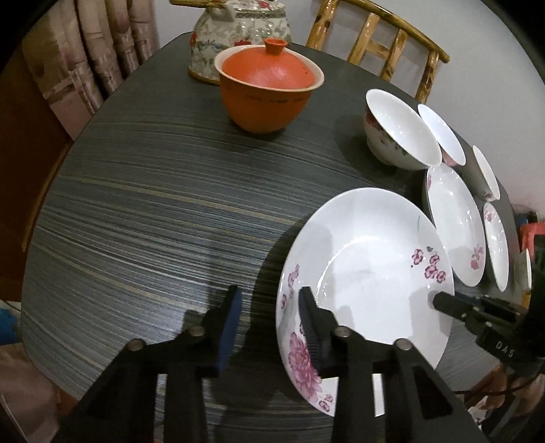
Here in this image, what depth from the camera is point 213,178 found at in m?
0.17

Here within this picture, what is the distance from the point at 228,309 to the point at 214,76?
237 millimetres

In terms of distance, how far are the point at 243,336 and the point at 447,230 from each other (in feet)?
0.89

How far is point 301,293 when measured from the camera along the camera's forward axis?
11.3 cm

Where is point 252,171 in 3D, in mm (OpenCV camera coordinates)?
(-15, -53, 173)

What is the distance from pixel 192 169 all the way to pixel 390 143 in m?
0.18

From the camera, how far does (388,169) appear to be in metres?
0.21

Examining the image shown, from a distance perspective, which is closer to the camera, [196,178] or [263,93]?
[263,93]

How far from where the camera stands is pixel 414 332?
0.14 m

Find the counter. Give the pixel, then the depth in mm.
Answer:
[153, 222], 145 mm

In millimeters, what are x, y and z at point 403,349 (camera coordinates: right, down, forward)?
(53, 46, 61)

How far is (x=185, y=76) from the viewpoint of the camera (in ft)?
0.65

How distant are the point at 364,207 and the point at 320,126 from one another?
11.8 cm

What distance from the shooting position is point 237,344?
0.421 feet

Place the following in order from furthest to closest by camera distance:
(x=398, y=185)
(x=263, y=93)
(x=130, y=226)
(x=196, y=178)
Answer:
(x=398, y=185) > (x=196, y=178) > (x=130, y=226) > (x=263, y=93)

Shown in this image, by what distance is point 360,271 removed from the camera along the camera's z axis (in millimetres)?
157

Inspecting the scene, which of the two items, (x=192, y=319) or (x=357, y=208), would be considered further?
(x=357, y=208)

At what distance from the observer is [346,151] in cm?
20.6

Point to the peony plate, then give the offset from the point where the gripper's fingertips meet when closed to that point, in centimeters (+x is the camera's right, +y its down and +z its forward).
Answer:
(368, 273), offset (8.2, -0.2, 2.7)
